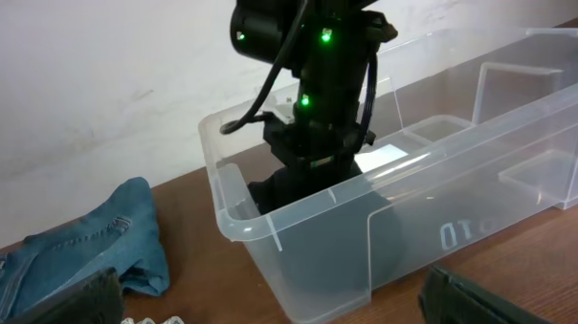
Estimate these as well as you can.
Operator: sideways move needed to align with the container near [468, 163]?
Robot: right by 156 mm
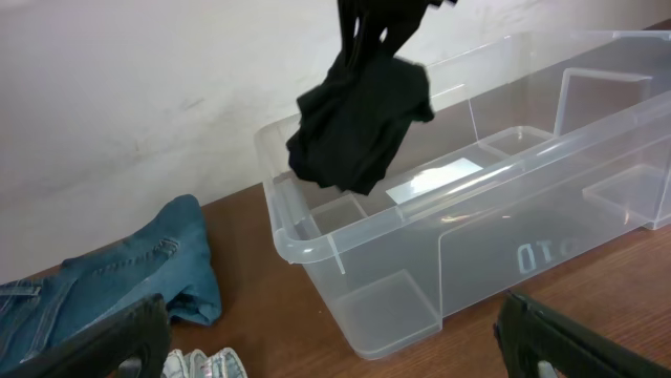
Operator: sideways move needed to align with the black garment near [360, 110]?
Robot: right by 19 mm
